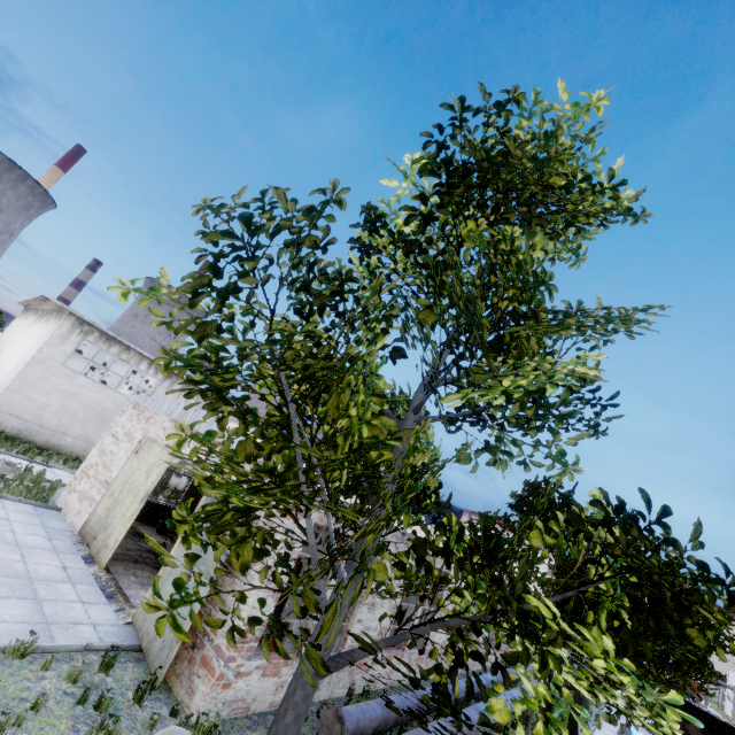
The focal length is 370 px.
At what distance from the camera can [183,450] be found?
41.2 feet

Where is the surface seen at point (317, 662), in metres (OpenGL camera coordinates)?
(-0.40, -2.39, -2.98)

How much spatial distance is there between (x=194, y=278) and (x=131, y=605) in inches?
458

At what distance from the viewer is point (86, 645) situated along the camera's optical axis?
788cm

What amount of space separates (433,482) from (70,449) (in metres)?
28.9

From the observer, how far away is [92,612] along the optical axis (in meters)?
9.32

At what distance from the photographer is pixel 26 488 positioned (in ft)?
46.1

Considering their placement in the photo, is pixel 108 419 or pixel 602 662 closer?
pixel 602 662

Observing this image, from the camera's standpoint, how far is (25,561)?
1016 centimetres

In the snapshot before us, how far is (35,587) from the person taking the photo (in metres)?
9.22

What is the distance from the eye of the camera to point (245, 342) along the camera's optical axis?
78.5 inches

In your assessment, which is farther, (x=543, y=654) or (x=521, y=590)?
(x=521, y=590)

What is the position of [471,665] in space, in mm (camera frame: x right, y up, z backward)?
(5643, -16181, -19953)

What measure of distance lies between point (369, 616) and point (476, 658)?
10394mm

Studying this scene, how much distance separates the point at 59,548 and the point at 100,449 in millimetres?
4890

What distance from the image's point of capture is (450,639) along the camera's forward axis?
161 inches

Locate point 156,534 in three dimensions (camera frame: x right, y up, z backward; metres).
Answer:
(-9.81, -7.78, -17.11)

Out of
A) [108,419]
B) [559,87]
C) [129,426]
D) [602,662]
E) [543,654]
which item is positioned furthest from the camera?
[108,419]

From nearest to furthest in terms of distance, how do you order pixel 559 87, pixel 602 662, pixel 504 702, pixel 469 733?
1. pixel 602 662
2. pixel 504 702
3. pixel 559 87
4. pixel 469 733

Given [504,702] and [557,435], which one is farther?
[557,435]

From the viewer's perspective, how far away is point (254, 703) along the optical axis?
8.49 meters

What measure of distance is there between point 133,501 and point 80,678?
6.18 metres

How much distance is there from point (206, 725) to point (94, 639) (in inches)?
136
